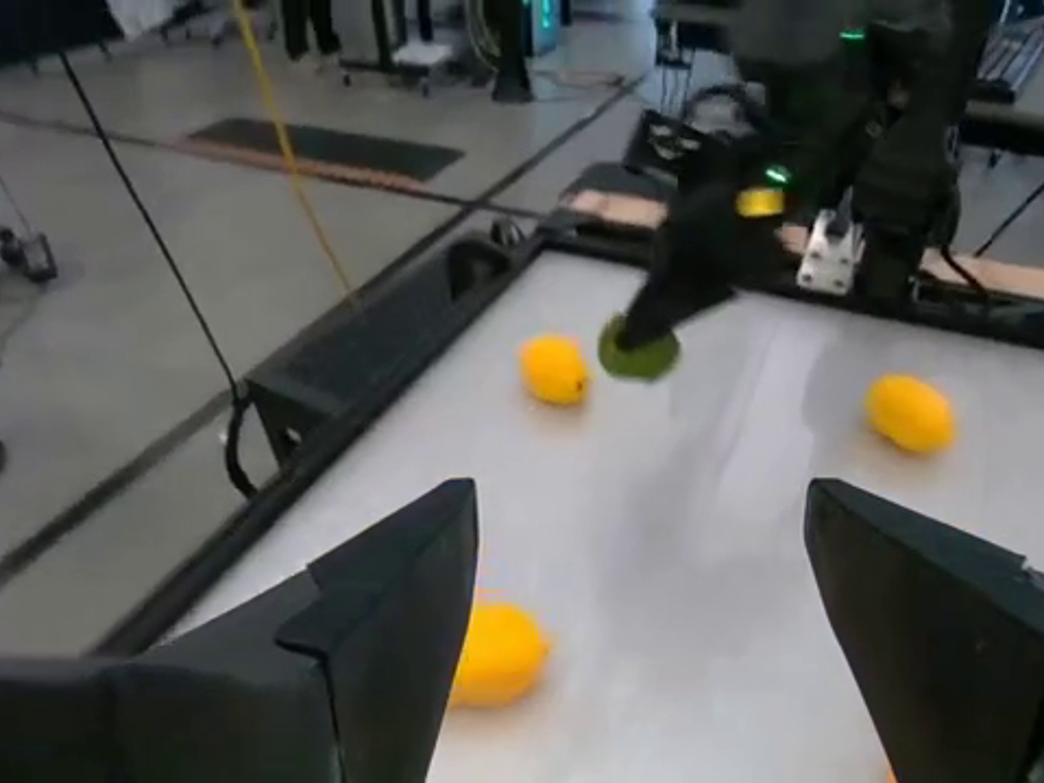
<question>From the camera's viewpoint, should the yellow fruit located at [905, 404] be moved right or left to close the sideways gap to the toy lemon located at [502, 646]?</question>
<answer>left</answer>
<question>If this photo were mirrored horizontally, would the yellow fruit located at [905, 404] appear to the left or right of the toy lemon?</question>
<answer>left</answer>
